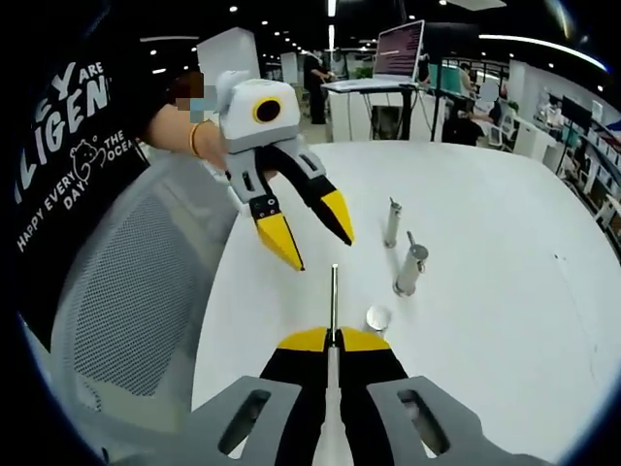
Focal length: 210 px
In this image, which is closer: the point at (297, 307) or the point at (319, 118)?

the point at (297, 307)

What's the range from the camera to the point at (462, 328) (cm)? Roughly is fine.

17cm

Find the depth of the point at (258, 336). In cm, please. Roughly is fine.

19cm

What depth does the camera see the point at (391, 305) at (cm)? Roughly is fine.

20cm

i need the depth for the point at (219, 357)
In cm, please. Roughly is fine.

17cm

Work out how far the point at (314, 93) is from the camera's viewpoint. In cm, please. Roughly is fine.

278cm

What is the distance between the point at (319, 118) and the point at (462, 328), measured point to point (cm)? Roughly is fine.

365cm

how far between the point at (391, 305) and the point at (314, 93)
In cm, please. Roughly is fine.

355cm

